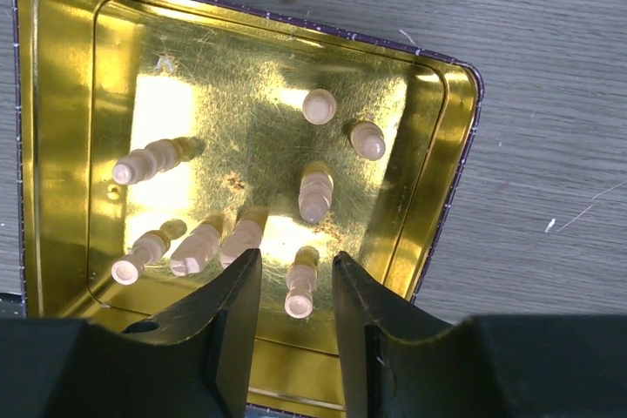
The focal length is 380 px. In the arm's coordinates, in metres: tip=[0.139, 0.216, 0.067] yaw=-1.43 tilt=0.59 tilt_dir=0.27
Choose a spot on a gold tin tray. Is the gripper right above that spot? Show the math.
Gold tin tray: pixel (148, 71)
Spot straight below the gripper: (304, 216)
Gap right in the image ≈ -0.076 m
Gap up in the image ≈ 0.073 m
Image right, in the arm's axes = (cos(yaw), sin(yaw)) = (cos(-1.43), sin(-1.43)) = (0.140, -0.990)
Image up, in the arm's axes = (-sin(yaw), cos(yaw)) = (0.990, 0.140)
Move = gap right × image right + gap up × image up = -0.076 × (0.140, -0.990) + 0.073 × (0.990, 0.140) = (0.062, 0.085) m
New position = tip + move = (0.139, 0.216) + (0.062, 0.085) = (0.201, 0.301) m
Distance to move = √(0.062² + 0.085²) = 0.105 m
Lined up (within 0.02 m)? 0.105 ≥ 0.02, so no
